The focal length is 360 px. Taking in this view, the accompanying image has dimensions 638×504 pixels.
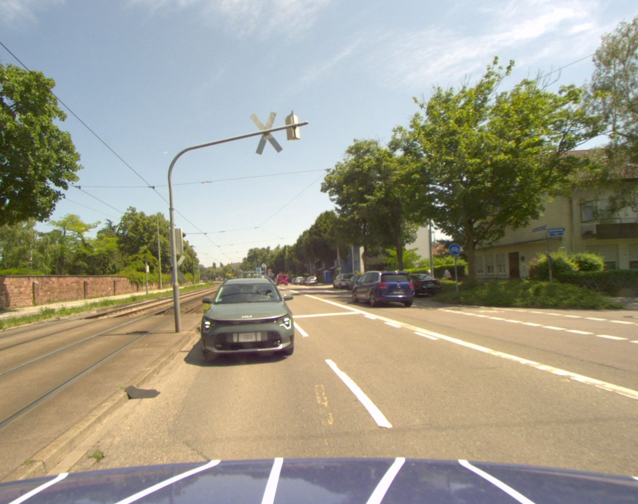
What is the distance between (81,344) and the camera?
8844 millimetres

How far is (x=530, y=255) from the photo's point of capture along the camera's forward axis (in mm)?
27381

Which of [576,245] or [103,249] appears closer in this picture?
[576,245]

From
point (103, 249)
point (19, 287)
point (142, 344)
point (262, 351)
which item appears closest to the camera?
point (262, 351)

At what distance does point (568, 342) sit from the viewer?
27.7 ft

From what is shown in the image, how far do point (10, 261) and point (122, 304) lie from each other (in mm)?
33197

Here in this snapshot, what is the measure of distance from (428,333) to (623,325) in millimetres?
5581

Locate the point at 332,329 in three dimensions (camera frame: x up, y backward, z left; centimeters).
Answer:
(-235, -1068, -33)

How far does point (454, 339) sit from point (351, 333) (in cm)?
264

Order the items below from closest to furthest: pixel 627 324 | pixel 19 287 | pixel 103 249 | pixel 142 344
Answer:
pixel 142 344, pixel 627 324, pixel 19 287, pixel 103 249

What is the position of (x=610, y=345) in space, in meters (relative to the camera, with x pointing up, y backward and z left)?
(-1.95, -7.98, -5.91)

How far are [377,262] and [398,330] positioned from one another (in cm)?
3719

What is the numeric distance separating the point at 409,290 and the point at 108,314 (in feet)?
49.6

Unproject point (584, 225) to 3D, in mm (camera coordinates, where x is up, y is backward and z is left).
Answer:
(1476, -24194, -15984)

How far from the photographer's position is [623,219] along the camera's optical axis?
2438 cm

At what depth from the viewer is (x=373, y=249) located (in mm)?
47681

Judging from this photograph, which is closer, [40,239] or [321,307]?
[321,307]

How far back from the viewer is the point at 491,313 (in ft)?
47.1

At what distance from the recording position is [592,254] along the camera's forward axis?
24134 mm

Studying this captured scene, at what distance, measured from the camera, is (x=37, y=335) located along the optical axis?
10.8m

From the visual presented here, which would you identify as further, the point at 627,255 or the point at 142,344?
the point at 627,255

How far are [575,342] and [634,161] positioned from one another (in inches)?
561

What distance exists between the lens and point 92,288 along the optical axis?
30.2 meters
